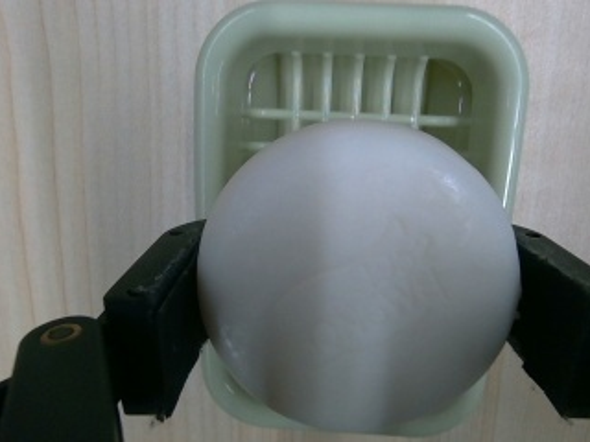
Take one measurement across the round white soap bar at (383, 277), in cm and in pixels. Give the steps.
Physical span ≈ 6.1 cm
Edges: (198, 277), (519, 277)
Span in the image = 519 - 198 = 321 px
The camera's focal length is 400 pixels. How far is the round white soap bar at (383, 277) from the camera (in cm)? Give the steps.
Depth = focal length * physical span / span in the image = 400 * 6.1 / 321 = 7.6 cm
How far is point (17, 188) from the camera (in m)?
0.15
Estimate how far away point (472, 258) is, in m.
0.07
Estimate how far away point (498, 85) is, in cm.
10.1
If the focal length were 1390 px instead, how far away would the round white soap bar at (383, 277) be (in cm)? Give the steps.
Depth = focal length * physical span / span in the image = 1390 * 6.1 / 321 = 26.4 cm
